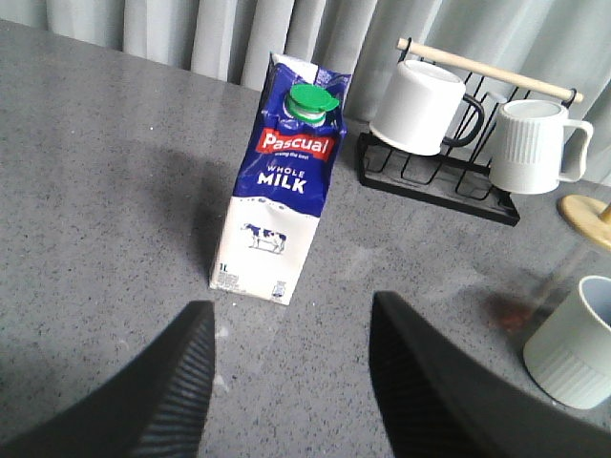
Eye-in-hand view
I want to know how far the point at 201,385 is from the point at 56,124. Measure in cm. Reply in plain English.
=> Measured in 3D, the distance from the point at 201,385 to the point at 56,124 is 53.2 cm.
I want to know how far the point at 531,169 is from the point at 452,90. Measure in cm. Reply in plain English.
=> Measured in 3D, the distance from the point at 531,169 to the point at 452,90 is 14.5 cm.
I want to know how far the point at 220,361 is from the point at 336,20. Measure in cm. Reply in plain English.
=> Measured in 3D, the distance from the point at 220,361 to the point at 336,20 is 55.7 cm.
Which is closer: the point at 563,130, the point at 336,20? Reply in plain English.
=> Comparing the point at 563,130 with the point at 336,20, the nearer to the camera is the point at 563,130.
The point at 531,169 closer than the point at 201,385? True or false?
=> false
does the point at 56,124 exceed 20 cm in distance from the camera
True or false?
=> true
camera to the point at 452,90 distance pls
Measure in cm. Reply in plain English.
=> The distance from the camera to the point at 452,90 is 53.3 cm.
